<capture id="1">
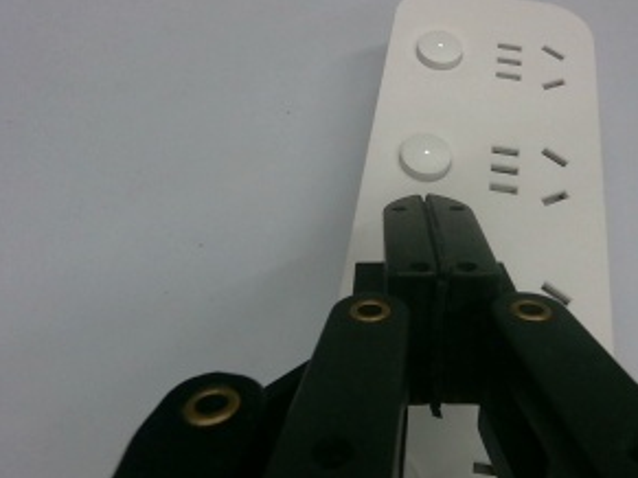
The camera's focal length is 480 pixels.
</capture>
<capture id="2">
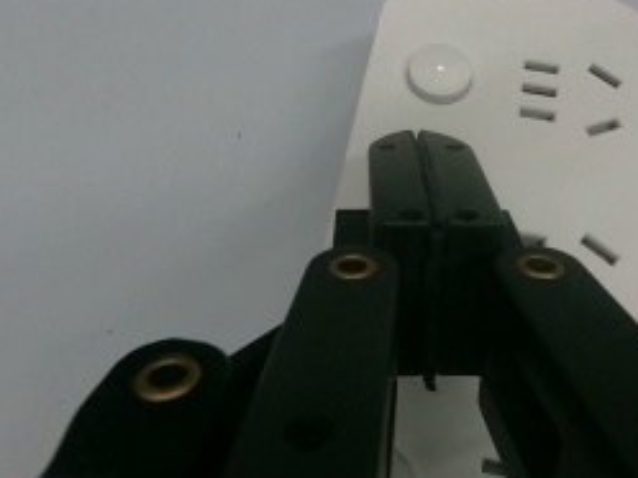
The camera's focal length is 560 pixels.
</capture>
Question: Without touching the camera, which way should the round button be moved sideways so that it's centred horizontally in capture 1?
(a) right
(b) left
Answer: (b) left

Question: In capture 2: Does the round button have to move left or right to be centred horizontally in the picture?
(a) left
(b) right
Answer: (a) left

